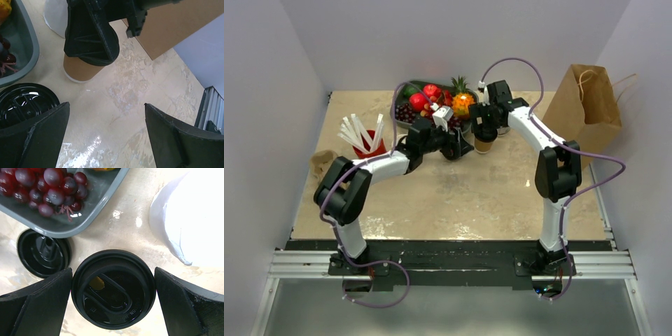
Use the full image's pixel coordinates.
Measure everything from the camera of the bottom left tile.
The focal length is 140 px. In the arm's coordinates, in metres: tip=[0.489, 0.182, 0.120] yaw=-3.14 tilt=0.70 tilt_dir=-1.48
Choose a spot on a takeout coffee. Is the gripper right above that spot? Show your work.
Takeout coffee: at (113, 294)
Spot straight below the gripper: (113, 270)
Gap right in the image ≈ 0.002 m
Gap up in the image ≈ -0.019 m
Image right, in the arm's axes = (cos(yaw), sin(yaw)) = (cos(-3.14), sin(-3.14)) = (-1.000, -0.002)
Image up, in the arm's axes = (-sin(yaw), cos(yaw)) = (0.002, -1.000)
Move = gap right · image right + gap up · image up = 0.002 · (-1.000, -0.002) + (-0.019) · (0.002, -1.000) = (-0.002, 0.019) m
Goal = tip + move = (0.489, 0.182) + (-0.002, 0.019) = (0.487, 0.201) m
Distance to move = √((-0.002)² + 0.019²) = 0.019 m
Lined up (within 0.02 m)? 0.019 < 0.02, so yes
